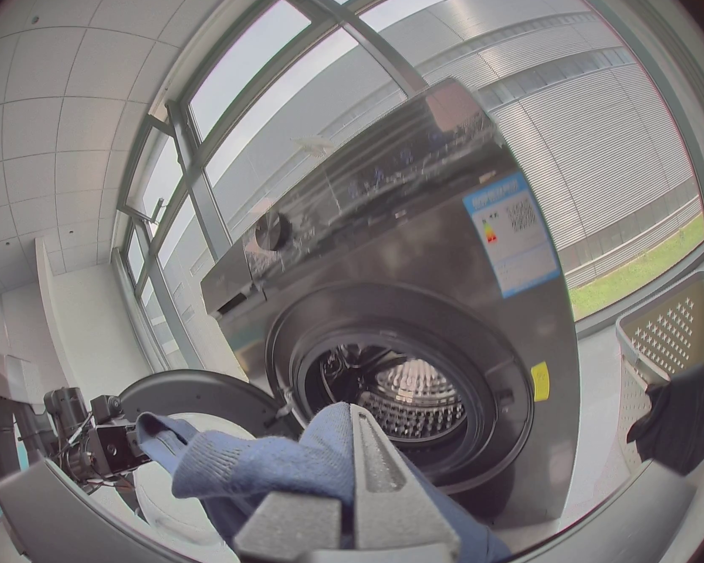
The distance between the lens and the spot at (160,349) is 2641 mm.
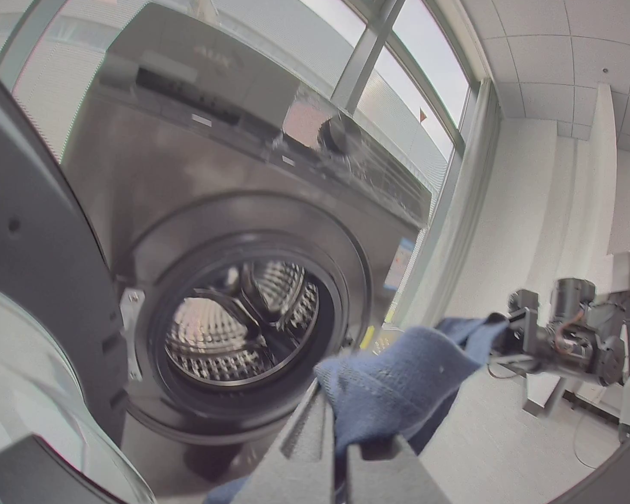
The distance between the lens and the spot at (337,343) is 427 mm.
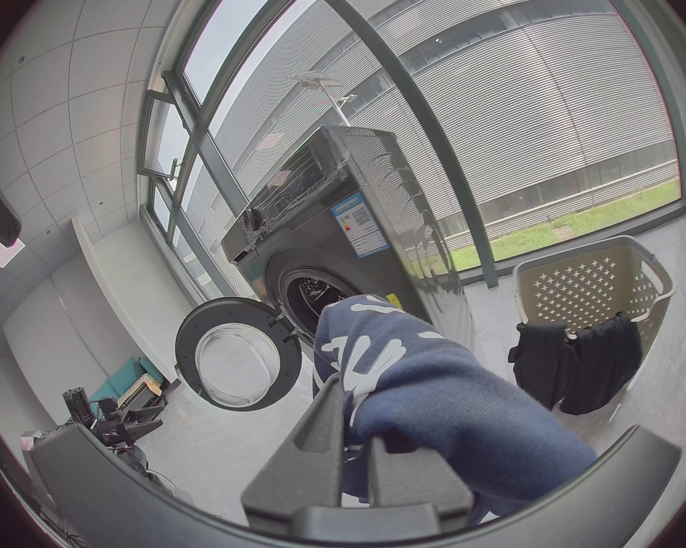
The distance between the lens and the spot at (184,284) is 3228 mm.
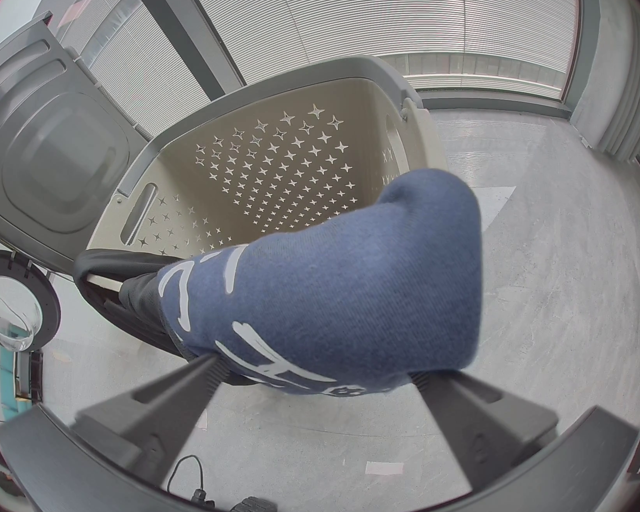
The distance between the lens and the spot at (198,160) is 293 mm.
